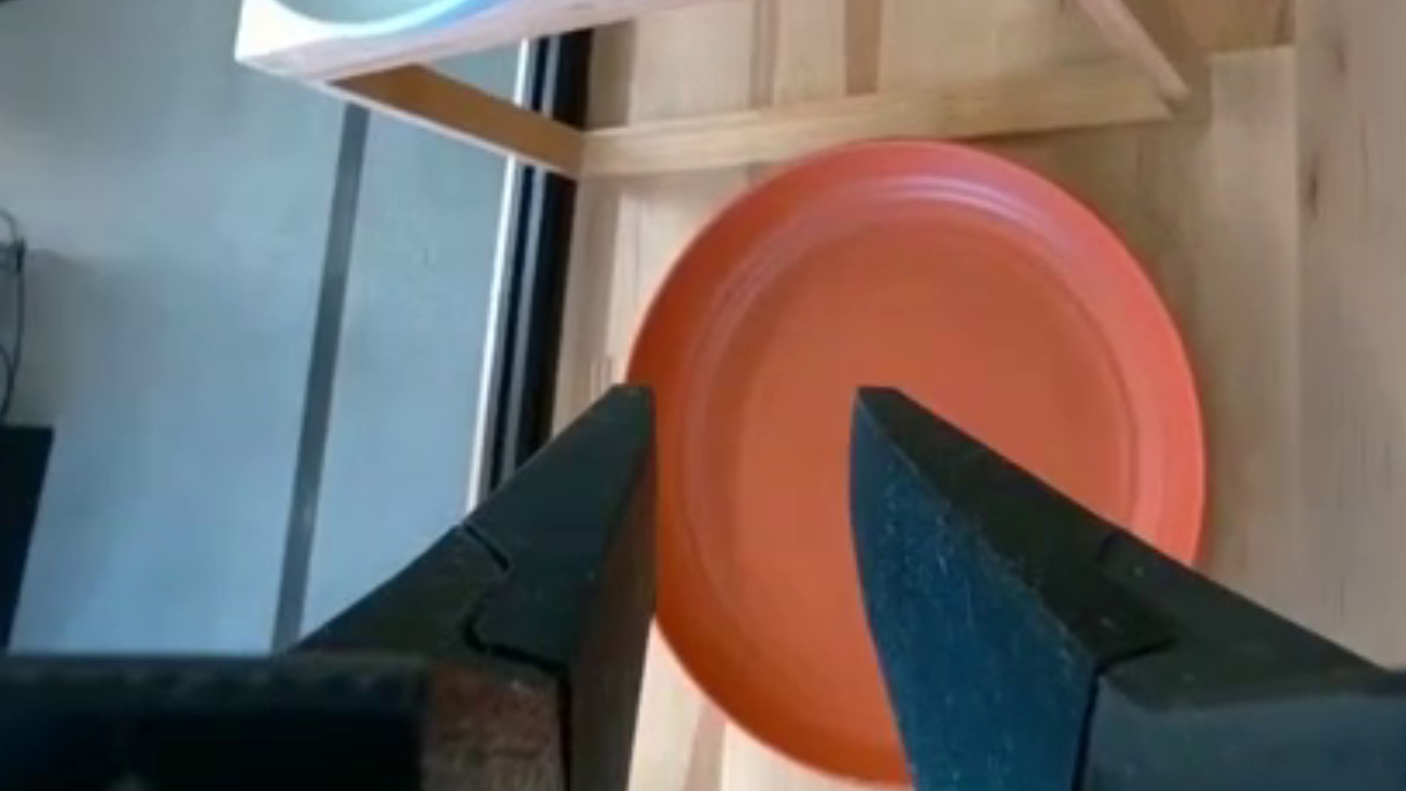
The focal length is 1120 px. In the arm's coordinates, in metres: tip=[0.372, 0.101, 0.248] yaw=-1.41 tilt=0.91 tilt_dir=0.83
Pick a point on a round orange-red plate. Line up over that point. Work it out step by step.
Round orange-red plate: pixel (913, 271)
Going straight down, the gripper lands at: (1300, 544)
Gap right in the image ~ -0.099 m
Gap up in the image ~ 0.092 m
Image right, in the arm's axes = (cos(yaw), sin(yaw)) = (cos(-1.41), sin(-1.41)) = (0.160, -0.987)
Image up, in the arm's axes = (-sin(yaw), cos(yaw)) = (0.987, 0.160)
Move = gap right * image right + gap up * image up = -0.099 * (0.160, -0.987) + 0.092 * (0.987, 0.160) = (0.075, 0.112) m
Goal = tip + move = (0.372, 0.101) + (0.075, 0.112) = (0.447, 0.213) m
Distance to move = sqrt(0.075**2 + 0.112**2) = 0.135 m
Lined up before moving (within 0.02 m)? 0.135 >= 0.02, so no
